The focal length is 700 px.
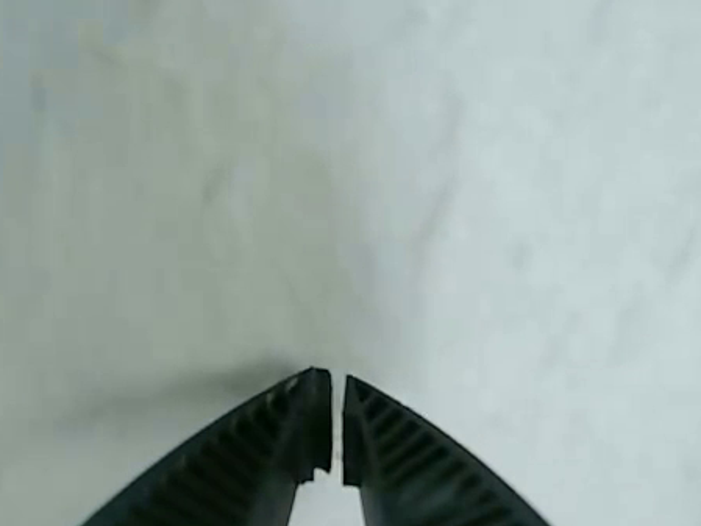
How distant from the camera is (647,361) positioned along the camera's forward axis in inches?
5.14

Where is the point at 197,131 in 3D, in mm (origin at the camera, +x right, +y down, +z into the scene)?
(-25, -22, 119)

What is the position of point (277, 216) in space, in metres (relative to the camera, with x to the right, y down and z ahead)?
(-0.013, -0.008, 0.121)

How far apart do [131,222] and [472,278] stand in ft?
0.20

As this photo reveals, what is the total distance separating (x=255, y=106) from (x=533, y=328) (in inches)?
2.47

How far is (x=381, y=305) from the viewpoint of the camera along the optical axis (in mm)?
124

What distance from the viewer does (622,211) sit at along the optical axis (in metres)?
0.13

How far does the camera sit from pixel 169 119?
0.388 ft

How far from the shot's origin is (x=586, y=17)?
0.12 meters

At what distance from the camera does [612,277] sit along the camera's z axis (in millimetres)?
128

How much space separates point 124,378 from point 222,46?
58mm

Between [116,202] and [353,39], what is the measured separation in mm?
48

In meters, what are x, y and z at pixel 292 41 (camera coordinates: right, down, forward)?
(-0.010, -0.037, 0.119)

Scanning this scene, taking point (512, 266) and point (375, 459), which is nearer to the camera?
point (375, 459)

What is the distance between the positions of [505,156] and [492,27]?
22 mm

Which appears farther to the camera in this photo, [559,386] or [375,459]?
[559,386]

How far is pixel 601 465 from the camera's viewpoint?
0.431 ft

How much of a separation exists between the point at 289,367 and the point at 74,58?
6.1 cm

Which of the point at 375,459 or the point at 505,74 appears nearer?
the point at 375,459

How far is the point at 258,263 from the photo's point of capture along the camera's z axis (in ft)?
0.40

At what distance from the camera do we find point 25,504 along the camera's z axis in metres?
0.12
